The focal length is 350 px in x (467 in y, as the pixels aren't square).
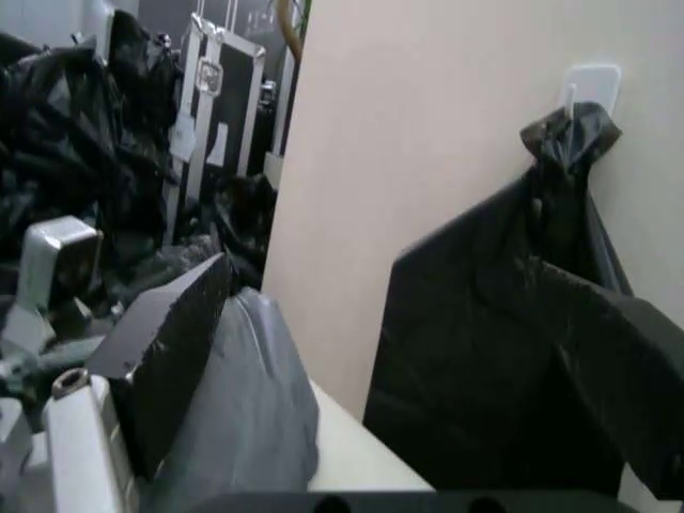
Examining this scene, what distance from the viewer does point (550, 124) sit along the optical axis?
1.134 feet

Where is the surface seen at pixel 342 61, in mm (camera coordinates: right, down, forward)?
(8, -289, 683)

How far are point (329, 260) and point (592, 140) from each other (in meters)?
0.436

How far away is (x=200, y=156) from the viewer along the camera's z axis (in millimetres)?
1131

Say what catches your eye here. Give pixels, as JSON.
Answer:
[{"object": "bag film", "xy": [252, 410]}]

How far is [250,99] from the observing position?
117.2 cm

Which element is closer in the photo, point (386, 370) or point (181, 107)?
point (386, 370)

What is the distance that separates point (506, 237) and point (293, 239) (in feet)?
1.588

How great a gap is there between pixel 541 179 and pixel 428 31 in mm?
270

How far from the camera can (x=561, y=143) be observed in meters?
0.332

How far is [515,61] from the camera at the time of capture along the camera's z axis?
412 mm

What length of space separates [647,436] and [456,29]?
1.625ft

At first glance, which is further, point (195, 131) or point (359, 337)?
point (195, 131)

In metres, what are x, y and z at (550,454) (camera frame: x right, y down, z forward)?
(0.210, 0.145, 0.342)

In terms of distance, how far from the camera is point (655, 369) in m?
0.075

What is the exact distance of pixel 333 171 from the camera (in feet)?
2.218

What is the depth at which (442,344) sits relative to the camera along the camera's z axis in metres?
0.422

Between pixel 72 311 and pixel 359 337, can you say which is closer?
pixel 72 311
